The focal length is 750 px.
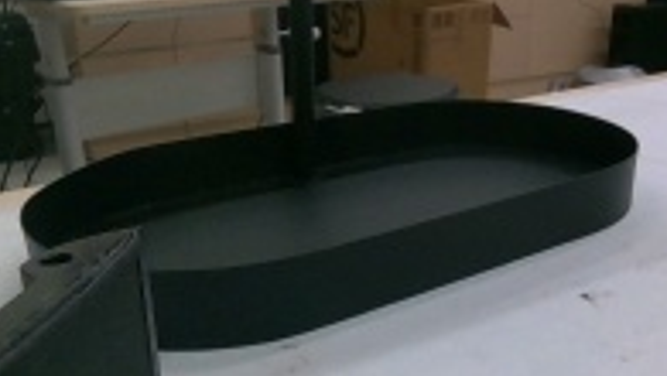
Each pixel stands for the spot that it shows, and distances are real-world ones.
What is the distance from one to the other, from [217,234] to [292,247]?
0.040m

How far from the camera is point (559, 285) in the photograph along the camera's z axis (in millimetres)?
289

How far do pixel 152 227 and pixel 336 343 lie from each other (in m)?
0.140

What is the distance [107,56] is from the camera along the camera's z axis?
2159mm

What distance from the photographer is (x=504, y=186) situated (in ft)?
1.312

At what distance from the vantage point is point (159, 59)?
86.63 inches

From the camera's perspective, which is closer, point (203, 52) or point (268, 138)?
point (268, 138)

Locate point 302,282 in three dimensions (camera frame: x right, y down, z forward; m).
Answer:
(-0.010, 0.033, 0.257)

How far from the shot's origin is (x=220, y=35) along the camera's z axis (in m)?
2.243

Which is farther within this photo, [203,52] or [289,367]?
[203,52]

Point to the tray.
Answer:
(377, 227)

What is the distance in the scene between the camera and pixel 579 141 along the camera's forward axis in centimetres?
41.7

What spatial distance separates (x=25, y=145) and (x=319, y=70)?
3.348ft

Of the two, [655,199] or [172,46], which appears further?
[172,46]

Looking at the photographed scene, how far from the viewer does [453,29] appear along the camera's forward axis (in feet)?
7.616

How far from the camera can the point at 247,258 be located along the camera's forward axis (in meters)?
0.325

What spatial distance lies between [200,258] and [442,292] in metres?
0.108

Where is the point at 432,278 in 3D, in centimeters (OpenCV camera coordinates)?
(4.0, 3.6, 28.8)
